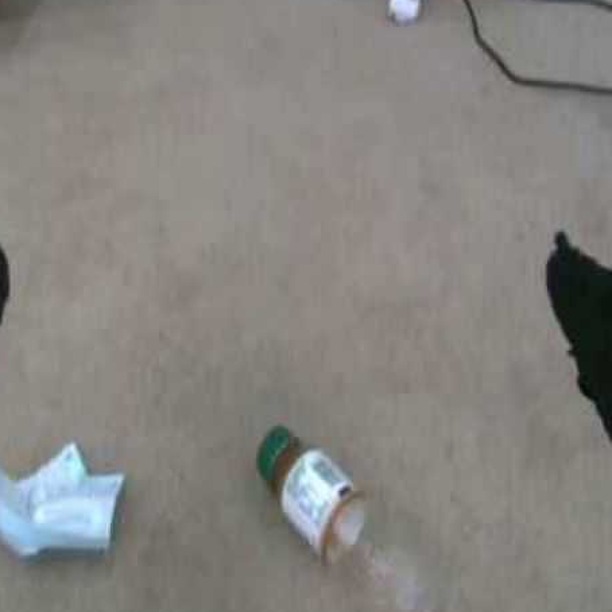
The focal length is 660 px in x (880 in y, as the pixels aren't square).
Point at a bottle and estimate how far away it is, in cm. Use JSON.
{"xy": [316, 492], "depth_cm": 52.5}
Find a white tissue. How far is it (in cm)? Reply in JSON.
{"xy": [59, 506], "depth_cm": 57.0}
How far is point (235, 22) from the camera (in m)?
1.29
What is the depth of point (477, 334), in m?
0.69
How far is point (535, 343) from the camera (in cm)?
67.9
